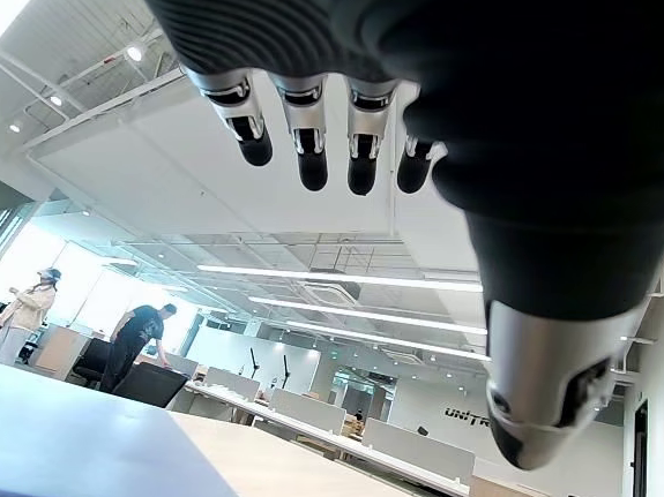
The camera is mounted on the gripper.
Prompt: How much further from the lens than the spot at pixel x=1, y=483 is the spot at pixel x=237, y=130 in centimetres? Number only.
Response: 6.2

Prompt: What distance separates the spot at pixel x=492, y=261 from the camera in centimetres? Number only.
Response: 6.7

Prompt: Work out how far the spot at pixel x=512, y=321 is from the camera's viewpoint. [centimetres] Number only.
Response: 7.1

